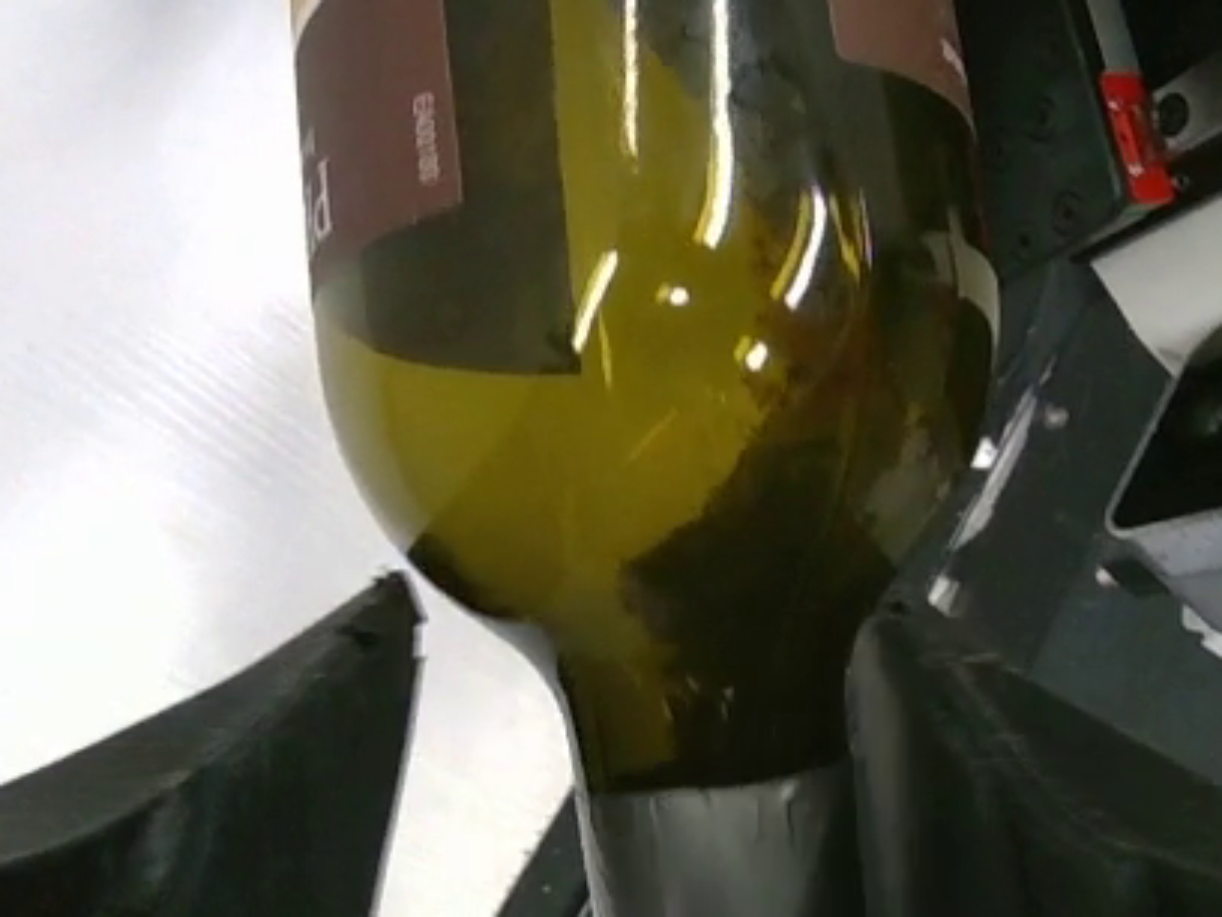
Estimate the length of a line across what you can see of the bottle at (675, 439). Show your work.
Physical span: about 6.5 cm
Endpoints: (349, 461), (976, 420)
Apparent span = sqrt((976 - 349)^2 + (461 - 420)^2) = 628 px
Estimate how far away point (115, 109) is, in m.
0.43
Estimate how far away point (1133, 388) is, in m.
0.57
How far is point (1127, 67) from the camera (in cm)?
17.1
